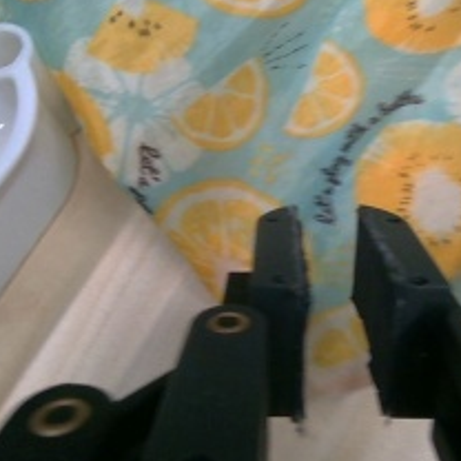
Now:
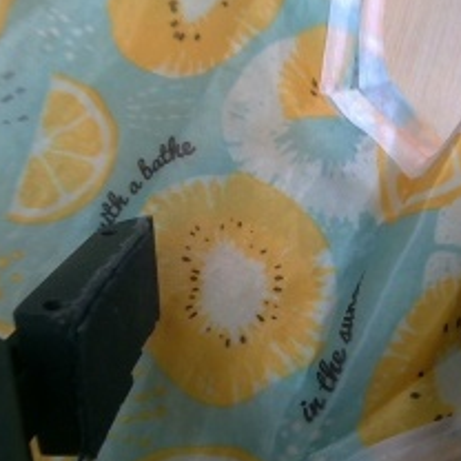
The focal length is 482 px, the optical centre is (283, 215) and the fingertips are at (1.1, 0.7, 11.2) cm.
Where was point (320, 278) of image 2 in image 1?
out of view
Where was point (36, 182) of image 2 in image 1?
[305, 110]
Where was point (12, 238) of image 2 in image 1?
[285, 144]
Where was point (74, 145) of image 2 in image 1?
[332, 89]
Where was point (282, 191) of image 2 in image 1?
out of view
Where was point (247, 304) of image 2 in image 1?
[449, 216]
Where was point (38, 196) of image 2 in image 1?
[305, 119]
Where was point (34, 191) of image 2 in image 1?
[303, 116]
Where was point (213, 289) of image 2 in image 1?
[423, 200]
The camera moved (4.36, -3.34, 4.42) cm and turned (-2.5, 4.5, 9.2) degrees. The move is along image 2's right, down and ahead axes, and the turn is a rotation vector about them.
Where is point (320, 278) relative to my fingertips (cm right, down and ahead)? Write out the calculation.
Same point in image 1: out of view, so can't triangulate
Estimated depth ≈ 9.8 cm
Right of the camera = (x − centre x) × depth / focal length = (320 − 283) × 9.8 / 482 = 0.8 cm
Down from the camera = (y − centre y) × depth / focal length = (278 − 215) × 9.8 / 482 = 1.3 cm
From the fingertips = (right, down, depth) − fingertips = (0.8, 1.3, 9.8) − (1.1, 0.7, 11.2) = (-0.3, 0.6, -1.4) cm
Is that point where the fingertips would close? yes
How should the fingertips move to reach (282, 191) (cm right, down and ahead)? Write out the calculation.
Same point in image 1: out of view, so can't triangulate
Estimated depth ≈ 10.1 cm
Right of the camera = (x − centre x) × depth / focal length = (282 − 283) × 10.1 / 482 = 0.0 cm
Down from the camera = (y − centre y) × depth / focal length = (191 − 215) × 10.1 / 482 = -0.5 cm
From the fingertips = (right, down, depth) − fingertips = (0.0, -0.5, 10.1) − (1.1, 0.7, 11.2) = (-1.1, -1.2, -1.1) cm
Is that point where the fingertips would close? maybe
